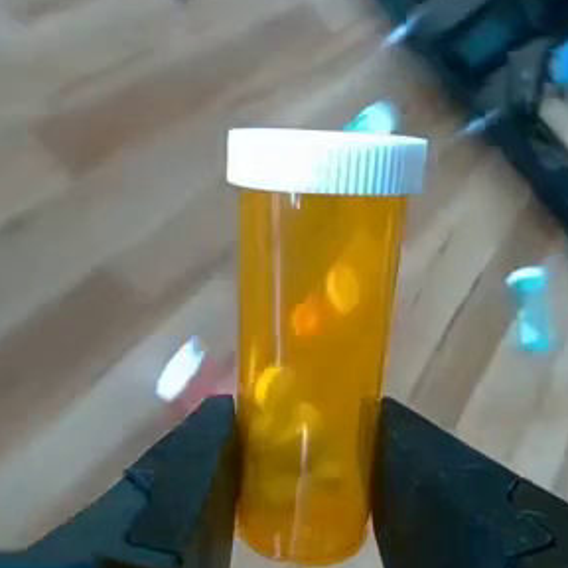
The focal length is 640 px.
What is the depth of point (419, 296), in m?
0.448
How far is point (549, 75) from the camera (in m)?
0.574
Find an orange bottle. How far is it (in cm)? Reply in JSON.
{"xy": [324, 182], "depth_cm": 8.4}
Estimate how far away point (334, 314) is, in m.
0.089
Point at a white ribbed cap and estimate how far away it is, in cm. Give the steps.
Location: (281, 160)
Edges: (227, 158), (424, 167)
Apparent span = sqrt((424 - 227)^2 + (167 - 158)^2) = 197 px
Actual span: about 2.7 cm
Depth = focal length * actual span / apparent span = 640 * 2.7 / 197 = 8.8 cm
